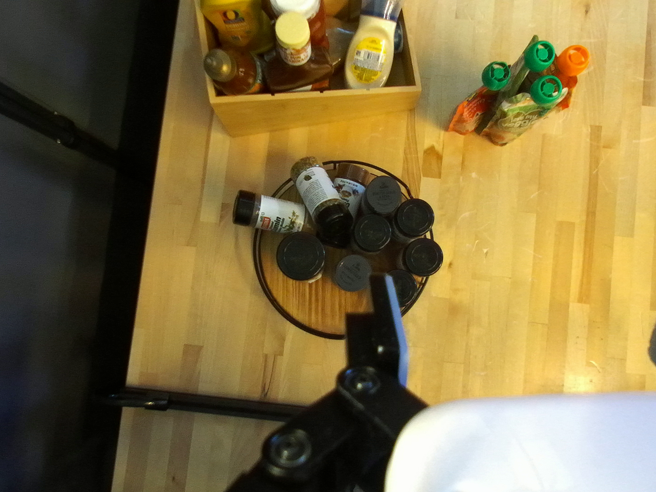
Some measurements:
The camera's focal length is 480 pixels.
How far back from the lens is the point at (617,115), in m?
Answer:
Approximately 0.699 metres
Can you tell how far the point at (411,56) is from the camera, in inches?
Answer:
Approximately 25.3 inches
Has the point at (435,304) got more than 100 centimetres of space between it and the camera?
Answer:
No
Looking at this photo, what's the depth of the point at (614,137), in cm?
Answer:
Approximately 69.6 centimetres
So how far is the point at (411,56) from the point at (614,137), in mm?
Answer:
Approximately 322 millimetres
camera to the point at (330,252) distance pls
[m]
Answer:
Approximately 0.632 metres
